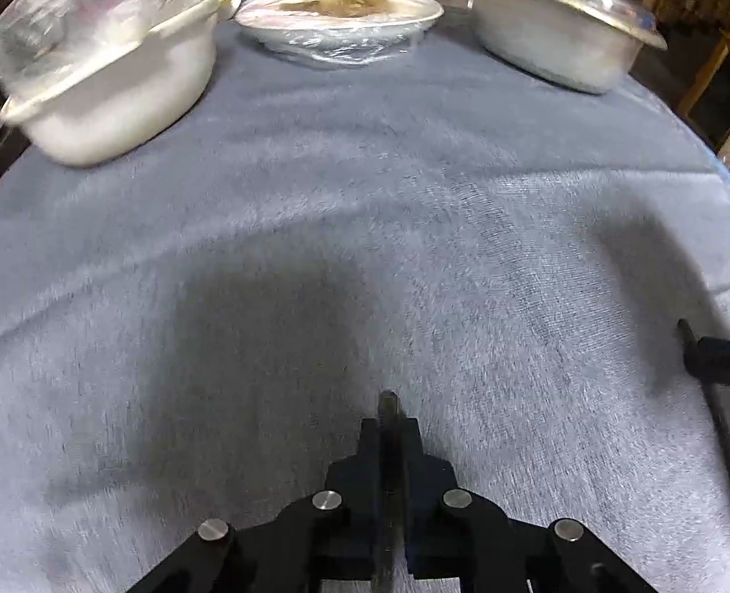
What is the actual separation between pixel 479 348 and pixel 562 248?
0.078m

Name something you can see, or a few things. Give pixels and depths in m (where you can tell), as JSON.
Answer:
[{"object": "white pot", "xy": [114, 85]}, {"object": "chopstick", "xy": [387, 410], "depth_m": 0.125}, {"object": "lidded metal pot", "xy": [561, 32]}]

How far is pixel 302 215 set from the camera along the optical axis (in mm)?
170

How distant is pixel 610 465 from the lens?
116 mm

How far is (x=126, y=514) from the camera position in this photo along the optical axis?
103mm

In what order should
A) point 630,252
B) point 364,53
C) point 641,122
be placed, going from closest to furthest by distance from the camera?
1. point 630,252
2. point 364,53
3. point 641,122

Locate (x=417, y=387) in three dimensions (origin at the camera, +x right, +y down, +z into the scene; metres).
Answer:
(0.020, 0.034, 0.133)

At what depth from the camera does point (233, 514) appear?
0.108 metres

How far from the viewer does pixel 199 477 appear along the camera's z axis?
0.114 meters

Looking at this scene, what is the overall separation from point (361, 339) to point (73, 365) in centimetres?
14.2

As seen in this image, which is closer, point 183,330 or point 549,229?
point 183,330

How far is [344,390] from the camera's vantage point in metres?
0.132

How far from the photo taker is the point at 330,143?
0.197 m

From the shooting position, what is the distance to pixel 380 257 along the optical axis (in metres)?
0.160

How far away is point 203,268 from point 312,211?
59 millimetres

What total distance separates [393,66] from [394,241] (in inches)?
7.20

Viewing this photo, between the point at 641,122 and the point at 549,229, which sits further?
the point at 641,122

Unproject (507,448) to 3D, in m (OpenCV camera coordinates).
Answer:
(0.054, 0.057, 0.122)
